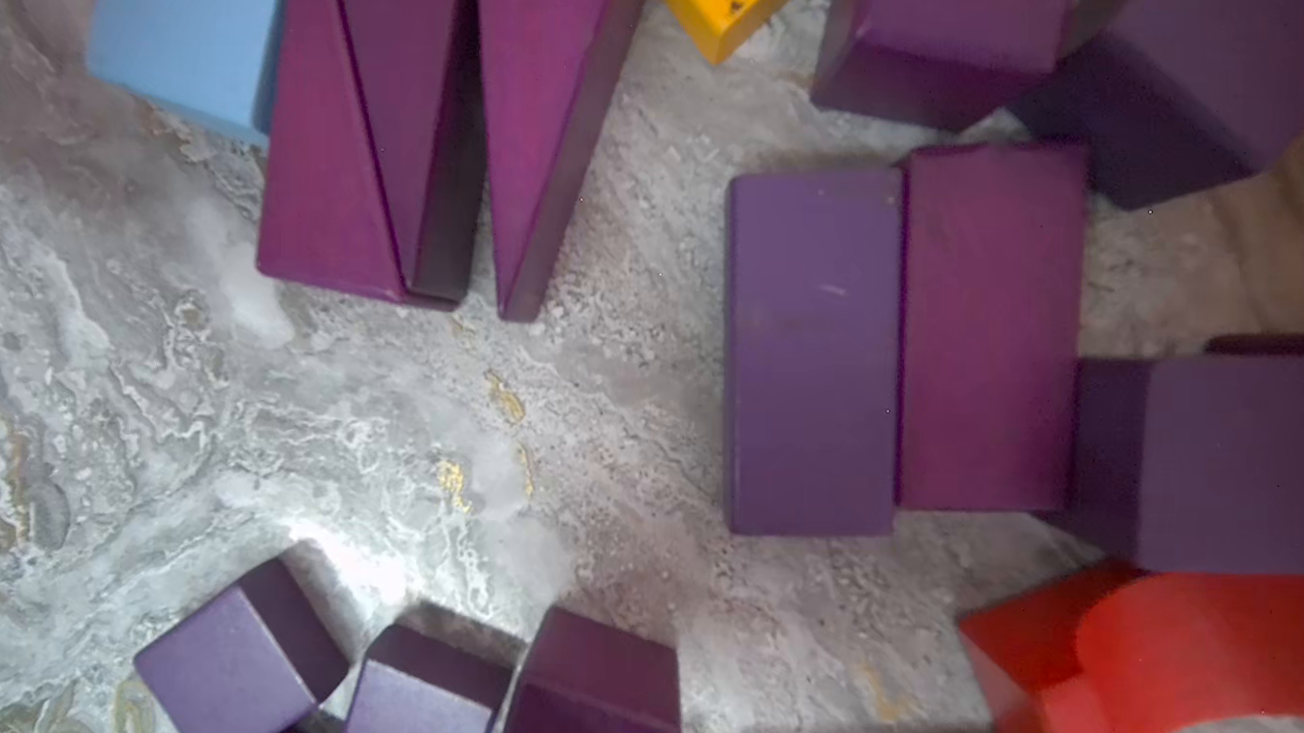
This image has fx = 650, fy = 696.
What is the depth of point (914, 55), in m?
0.097
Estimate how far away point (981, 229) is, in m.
0.111
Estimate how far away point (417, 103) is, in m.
0.103
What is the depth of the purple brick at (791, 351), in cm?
11.4
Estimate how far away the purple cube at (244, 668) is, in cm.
12.7
